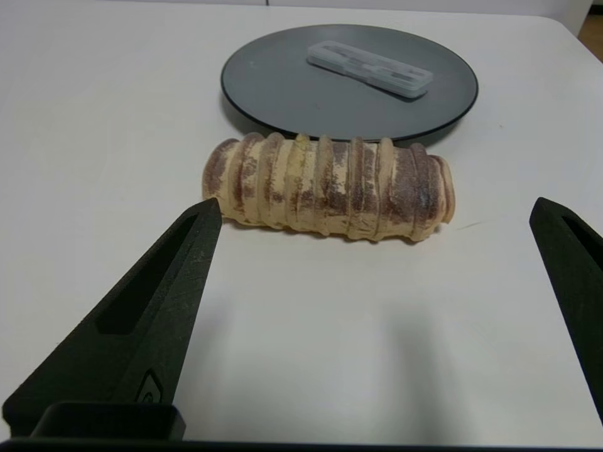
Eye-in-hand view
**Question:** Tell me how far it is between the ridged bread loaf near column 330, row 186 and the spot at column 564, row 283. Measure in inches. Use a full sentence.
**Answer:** Measured point to point, the ridged bread loaf near column 330, row 186 and the spot at column 564, row 283 are 5.8 in apart.

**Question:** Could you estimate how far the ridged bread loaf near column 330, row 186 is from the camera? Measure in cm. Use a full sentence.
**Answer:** The camera sees the ridged bread loaf near column 330, row 186 at a depth of 23.4 cm.

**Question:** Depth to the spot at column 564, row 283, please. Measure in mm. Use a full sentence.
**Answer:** From the lens, the spot at column 564, row 283 is about 101 mm away.

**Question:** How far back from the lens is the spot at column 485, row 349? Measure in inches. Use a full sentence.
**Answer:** From the viewpoint of this photo, the spot at column 485, row 349 is 7.7 in away.

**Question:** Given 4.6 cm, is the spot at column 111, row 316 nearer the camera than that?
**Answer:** no

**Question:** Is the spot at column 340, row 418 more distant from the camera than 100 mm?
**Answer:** yes

